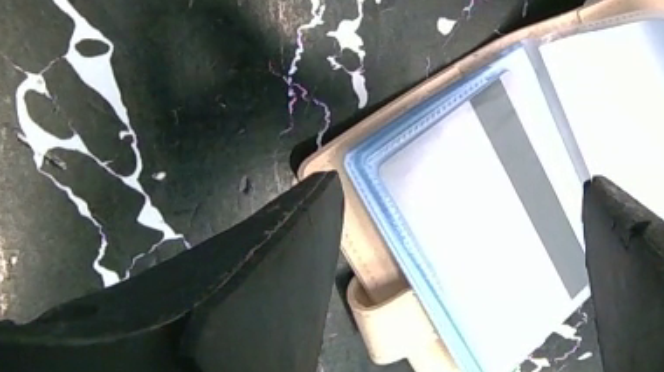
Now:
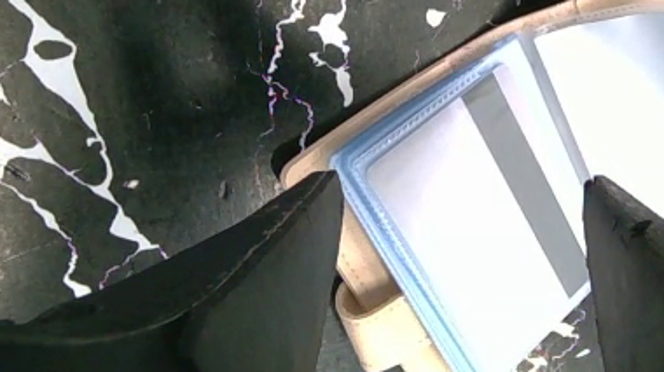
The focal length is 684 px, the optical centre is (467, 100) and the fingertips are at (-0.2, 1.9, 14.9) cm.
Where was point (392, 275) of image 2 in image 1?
[401, 269]
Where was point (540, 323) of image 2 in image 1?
[543, 323]
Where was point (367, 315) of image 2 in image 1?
[376, 307]
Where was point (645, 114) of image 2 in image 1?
[646, 118]
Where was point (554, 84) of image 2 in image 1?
[558, 90]
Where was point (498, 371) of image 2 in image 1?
[502, 368]
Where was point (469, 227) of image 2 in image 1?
[475, 226]
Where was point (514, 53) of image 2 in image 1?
[520, 60]
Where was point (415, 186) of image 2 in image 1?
[424, 184]
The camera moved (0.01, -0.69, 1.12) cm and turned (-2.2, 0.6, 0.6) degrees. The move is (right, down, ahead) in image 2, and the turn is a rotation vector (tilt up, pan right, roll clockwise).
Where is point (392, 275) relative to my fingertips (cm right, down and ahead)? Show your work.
In image 1: (401, 269)
Lens distortion: small
With the camera's turn undone = (401, 269) rotated by (2.2, -0.6, -0.6) degrees = (396, 242)
Shift in y = 242 - 275 = -33 px
Pixels from centre = 242 - 100 = 142 px
Depth = (focal length · move down - pixels from centre · move ahead) / shift = (684 · (-0.69) - 142 · 1.12) / (-33) = (-471.96 - 159.04) / (-33) = -631 / (-33) = 19.1 cm
Right of the camera = (x - centre x) · depth / focal length = (392 - 467) · 19.1 / 684 = -2.1 cm
Down from the camera = (y - centre y) · depth / focal length = (275 - 100) · 19.1 / 684 = 4.9 cm
From the fingertips = (right, down, depth) - fingertips = (-2.1, 4.9, 19.1) - (-0.2, 1.9, 14.9) = (-1.9, 3.0, 4.2) cm
Between the fingers? no
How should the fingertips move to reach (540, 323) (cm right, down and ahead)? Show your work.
In image 1: (543, 323)
Lens distortion: small
With the camera's turn undone = (543, 323) rotated by (2.2, -0.6, -0.6) degrees = (537, 293)
Shift in y = 293 - 323 = -30 px
Pixels from centre = 293 - 100 = 193 px
Depth = (focal length · move down - pixels from centre · move ahead) / shift = (684 · (-0.69) - 193 · 1.12) / (-30) = (-471.96 - 216.16) / (-30) = -688.12 / (-30) = 22.9 cm
Right of the camera = (x - centre x) · depth / focal length = (540 - 467) · 22.9 / 684 = 2.4 cm
Down from the camera = (y - centre y) · depth / focal length = (323 - 100) · 22.9 / 684 = 7.5 cm
From the fingertips = (right, down, depth) - fingertips = (2.4, 7.5, 22.9) - (-0.2, 1.9, 14.9) = (2.6, 5.6, 8.0) cm
Between the fingers? no
